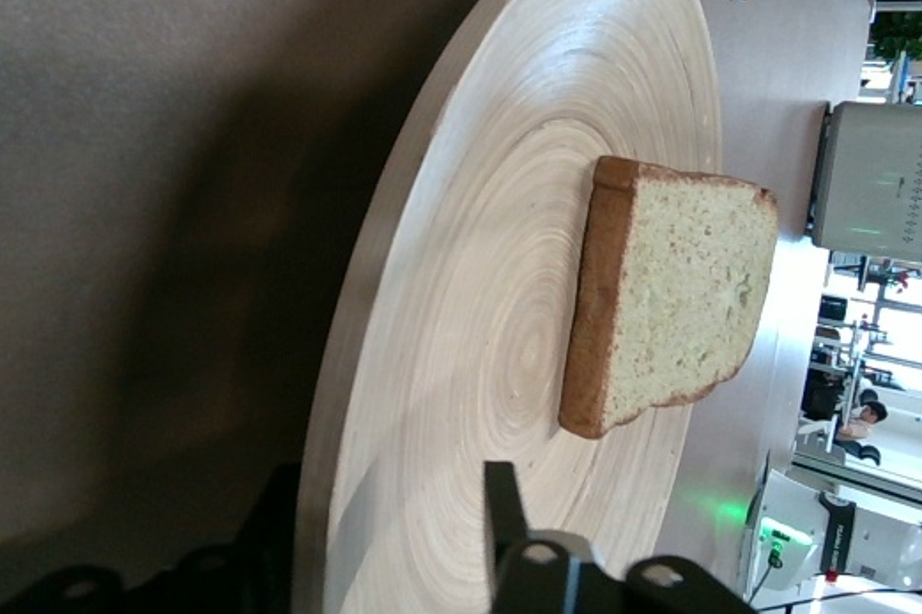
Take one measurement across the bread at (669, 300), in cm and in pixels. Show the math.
Physical span: about 10.6 cm
Endpoints: (653, 406), (690, 174)
Apparent span = sqrt((690 - 653)^2 + (406 - 174)^2) = 235 px
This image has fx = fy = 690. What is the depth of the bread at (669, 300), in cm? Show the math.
Depth = focal length * physical span / apparent span = 690 * 10.6 / 235 = 31.1 cm
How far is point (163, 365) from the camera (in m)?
0.138
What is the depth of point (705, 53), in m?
0.288
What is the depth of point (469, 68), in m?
0.142
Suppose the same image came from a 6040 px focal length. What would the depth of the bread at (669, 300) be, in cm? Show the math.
Depth = focal length * physical span / apparent span = 6040 * 10.6 / 235 = 272.4 cm
